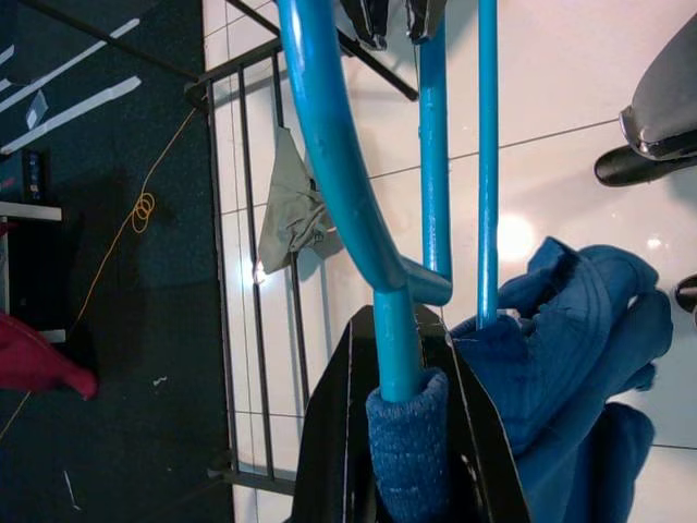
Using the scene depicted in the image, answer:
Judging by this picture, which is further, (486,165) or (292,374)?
(292,374)

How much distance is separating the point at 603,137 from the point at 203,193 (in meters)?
0.974

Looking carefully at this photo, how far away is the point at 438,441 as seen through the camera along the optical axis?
0.064 metres

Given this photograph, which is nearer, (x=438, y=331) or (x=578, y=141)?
(x=438, y=331)

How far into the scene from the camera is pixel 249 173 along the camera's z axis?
1153 millimetres

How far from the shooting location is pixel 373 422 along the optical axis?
0.065 m

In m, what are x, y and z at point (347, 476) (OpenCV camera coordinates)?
(-0.001, 0.031, 0.064)

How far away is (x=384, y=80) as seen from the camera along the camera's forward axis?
3.174 feet

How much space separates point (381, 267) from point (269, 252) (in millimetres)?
922

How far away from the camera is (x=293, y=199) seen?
935mm

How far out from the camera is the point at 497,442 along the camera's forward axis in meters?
0.067

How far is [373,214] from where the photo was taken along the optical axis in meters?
0.062

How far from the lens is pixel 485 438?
67 mm

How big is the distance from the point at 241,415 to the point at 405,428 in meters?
1.168

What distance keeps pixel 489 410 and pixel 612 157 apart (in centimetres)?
81.5

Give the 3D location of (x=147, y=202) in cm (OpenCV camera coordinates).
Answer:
(-62.7, -17.8, 136.1)

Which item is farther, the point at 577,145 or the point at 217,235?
the point at 217,235
